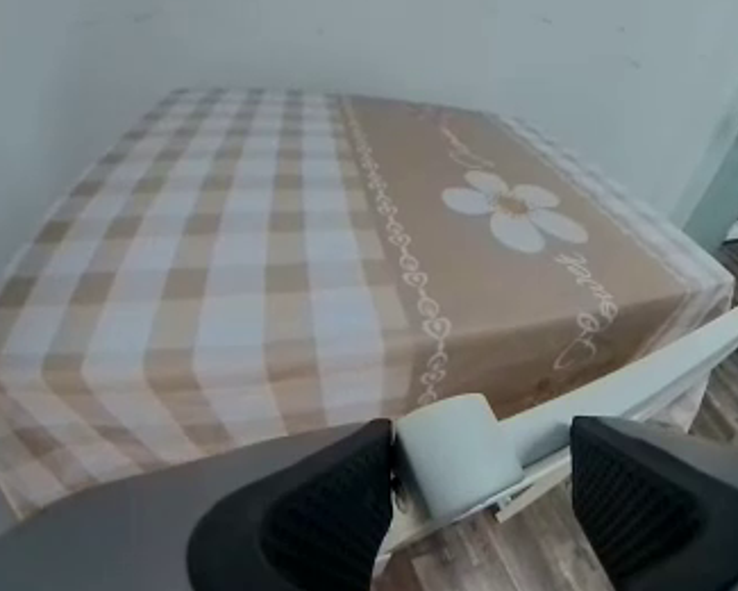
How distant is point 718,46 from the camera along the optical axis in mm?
598

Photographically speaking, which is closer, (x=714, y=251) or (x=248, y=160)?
(x=248, y=160)

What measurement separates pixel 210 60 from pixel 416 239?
619 millimetres

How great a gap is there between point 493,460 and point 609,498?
3.3 cm

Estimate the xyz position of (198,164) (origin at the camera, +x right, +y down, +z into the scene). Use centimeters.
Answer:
(-19.1, -13.4, 36.0)

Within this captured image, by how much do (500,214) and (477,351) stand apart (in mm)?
179

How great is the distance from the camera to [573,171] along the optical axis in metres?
0.48

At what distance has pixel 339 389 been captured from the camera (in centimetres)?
23.2

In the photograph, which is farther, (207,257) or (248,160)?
(248,160)

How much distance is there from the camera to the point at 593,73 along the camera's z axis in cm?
68.6

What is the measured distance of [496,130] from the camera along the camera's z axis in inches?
22.84

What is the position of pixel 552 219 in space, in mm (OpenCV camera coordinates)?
(210, -87, 349)

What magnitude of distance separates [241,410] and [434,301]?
0.491 ft

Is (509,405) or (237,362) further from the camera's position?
(509,405)

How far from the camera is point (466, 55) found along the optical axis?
64.2cm

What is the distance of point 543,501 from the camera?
759 millimetres

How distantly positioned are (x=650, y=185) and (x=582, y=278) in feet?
4.09

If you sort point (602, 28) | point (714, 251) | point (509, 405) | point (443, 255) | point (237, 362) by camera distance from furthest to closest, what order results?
point (714, 251) → point (602, 28) → point (509, 405) → point (443, 255) → point (237, 362)

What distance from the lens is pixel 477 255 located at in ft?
0.94

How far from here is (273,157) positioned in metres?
0.39

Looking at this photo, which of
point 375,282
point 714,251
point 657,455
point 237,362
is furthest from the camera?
point 714,251

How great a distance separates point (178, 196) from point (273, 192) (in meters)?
0.09

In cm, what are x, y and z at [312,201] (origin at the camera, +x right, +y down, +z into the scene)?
(-5.6, -8.8, 32.7)
